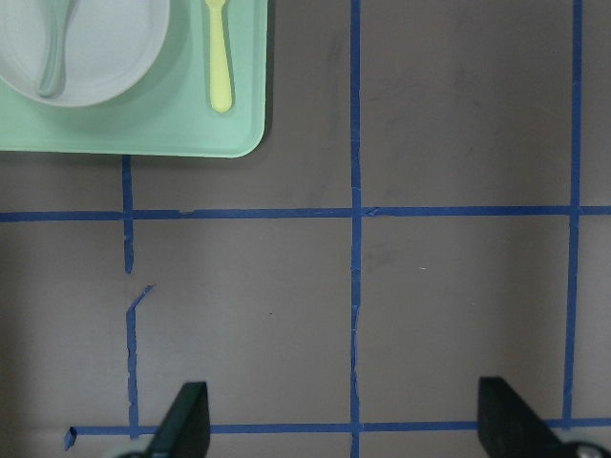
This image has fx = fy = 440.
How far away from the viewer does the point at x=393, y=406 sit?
Around 480 mm
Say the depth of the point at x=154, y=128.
Around 460 mm
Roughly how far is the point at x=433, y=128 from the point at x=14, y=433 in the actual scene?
Around 556 mm
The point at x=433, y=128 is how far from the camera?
Around 465 mm
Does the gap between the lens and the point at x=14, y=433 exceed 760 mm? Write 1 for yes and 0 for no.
0
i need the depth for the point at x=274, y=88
Around 461 mm
